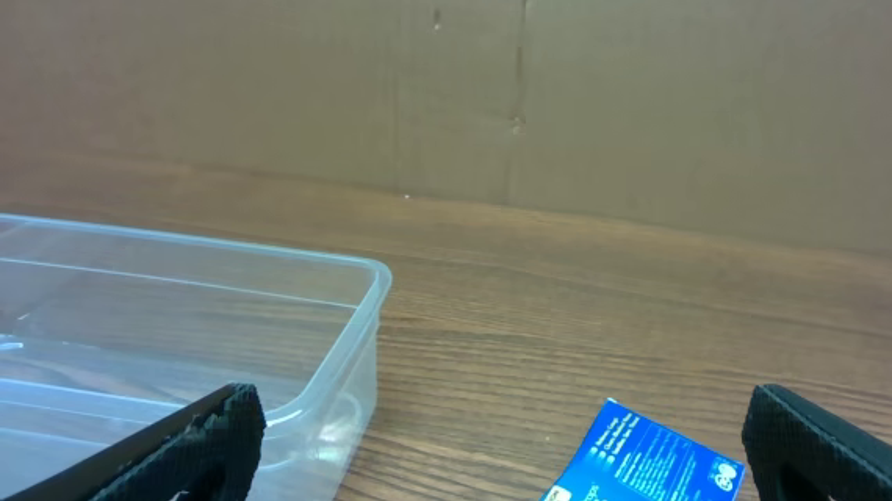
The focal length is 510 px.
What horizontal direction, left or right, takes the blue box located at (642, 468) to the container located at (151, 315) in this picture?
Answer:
left
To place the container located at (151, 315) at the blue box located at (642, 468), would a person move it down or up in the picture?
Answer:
down
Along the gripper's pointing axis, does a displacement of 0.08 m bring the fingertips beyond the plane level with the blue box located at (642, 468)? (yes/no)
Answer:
no
